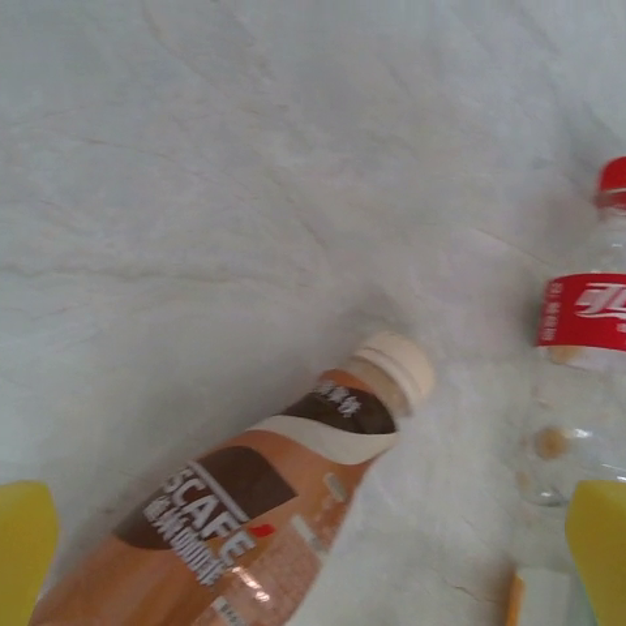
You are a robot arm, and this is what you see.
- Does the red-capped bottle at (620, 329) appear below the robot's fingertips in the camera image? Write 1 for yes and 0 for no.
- 0.
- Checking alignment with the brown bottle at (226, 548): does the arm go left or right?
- The brown bottle at (226, 548)? left.
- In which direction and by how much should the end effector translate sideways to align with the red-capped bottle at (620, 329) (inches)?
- About 4.8 in to the right, I think.
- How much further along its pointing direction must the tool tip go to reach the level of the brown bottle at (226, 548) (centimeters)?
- Approx. 3.0 cm.
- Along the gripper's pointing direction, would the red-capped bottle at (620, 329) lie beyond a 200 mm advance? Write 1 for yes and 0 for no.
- 0
